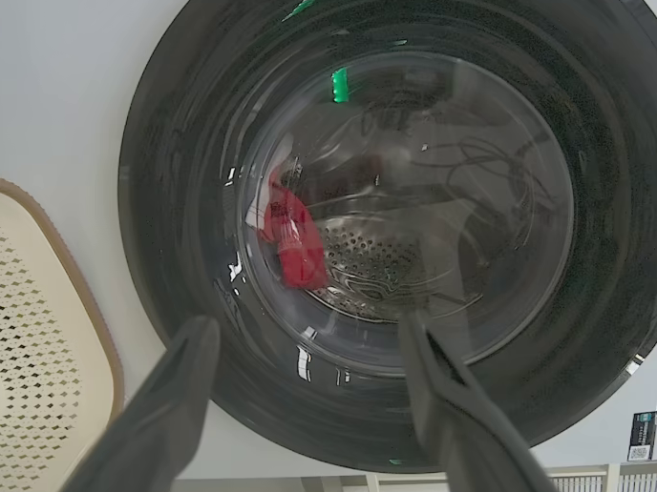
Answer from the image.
please estimate depth for the door at (618, 198)
Report lengths in centimetres. Answer in JSON. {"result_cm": 35.1}
Checking: how far is the point at (48, 23) from my camera right now? Report lengths in centimetres. Answer in JSON. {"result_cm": 37.3}
The door at (618, 198) is how far from the point at (26, 490)? Report lengths in centimetres. Answer in JSON. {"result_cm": 55.5}
Looking at this photo, what's the depth of the point at (26, 490)? Report lengths in centimetres. Answer in JSON. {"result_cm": 41.3}
depth from camera for the point at (316, 422)
Report lengths in centimetres. Answer in JSON. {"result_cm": 44.1}
What's the camera depth reading for the point at (239, 210)? Report lengths in centimetres. Answer in JSON. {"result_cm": 42.0}
Can you tell how far the point at (186, 211) is from the camera? Report lengths in centimetres. Answer in JSON. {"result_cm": 38.8}
How far is the point at (48, 23) located from the point at (186, 211)? Report lengths in centimetres. Answer in JSON. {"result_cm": 19.1}
